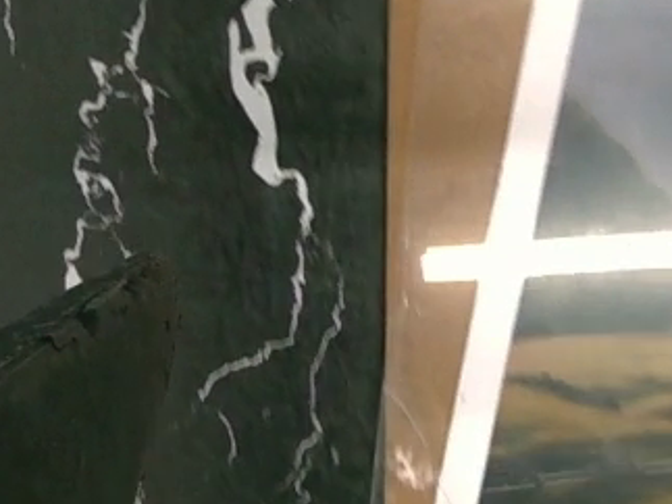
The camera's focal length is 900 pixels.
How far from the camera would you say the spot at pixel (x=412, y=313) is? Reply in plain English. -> Its depth is about 25.9cm.
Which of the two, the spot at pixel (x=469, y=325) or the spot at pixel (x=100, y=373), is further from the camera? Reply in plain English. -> The spot at pixel (x=469, y=325) is farther.
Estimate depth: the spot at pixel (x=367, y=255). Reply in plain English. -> 25.9cm, roughly.
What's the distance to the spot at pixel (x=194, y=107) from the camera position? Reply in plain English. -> The spot at pixel (x=194, y=107) sits about 24.9cm away.
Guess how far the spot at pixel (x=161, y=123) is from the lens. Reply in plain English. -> Around 25.1cm.
